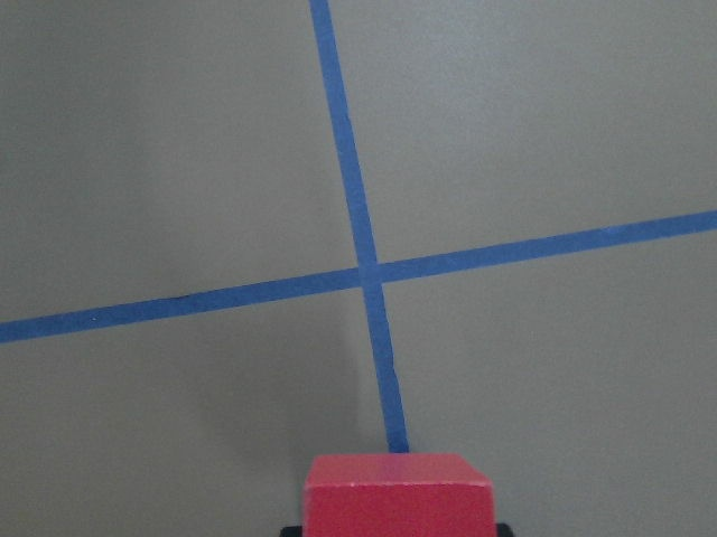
what depth is the spot at pixel <195, 145> at
Answer:
26.3 cm.
Under 20 cm from the camera, the spot at pixel <474, 86>?
Answer:
no
How far from the camera would you say the spot at pixel <557, 282> is?
Answer:
Close to 25.8 cm.
Under 49 cm from the camera, the spot at pixel <456, 215>?
Answer:
yes
I'd like the distance from the camera to the spot at pixel <359, 254>.
Answer:
I'd say 25.8 cm.
Give me the range from the camera to the spot at pixel <351, 84>.
Answer:
It's roughly 26.8 cm from the lens.
From the spot at pixel <456, 215>, how far is the spot at pixel <255, 156>?
Answer:
Around 10.5 cm, point to point.
